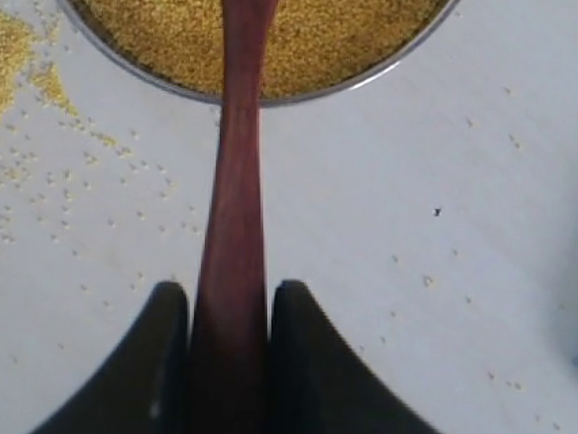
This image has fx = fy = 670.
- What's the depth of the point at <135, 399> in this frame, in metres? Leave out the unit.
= 0.080
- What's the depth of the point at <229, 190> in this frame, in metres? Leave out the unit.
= 0.103
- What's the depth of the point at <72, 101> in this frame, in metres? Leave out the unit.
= 0.257
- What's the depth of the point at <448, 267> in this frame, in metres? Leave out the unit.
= 0.269
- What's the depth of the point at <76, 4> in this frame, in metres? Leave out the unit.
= 0.198
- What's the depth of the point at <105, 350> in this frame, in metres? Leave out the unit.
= 0.267
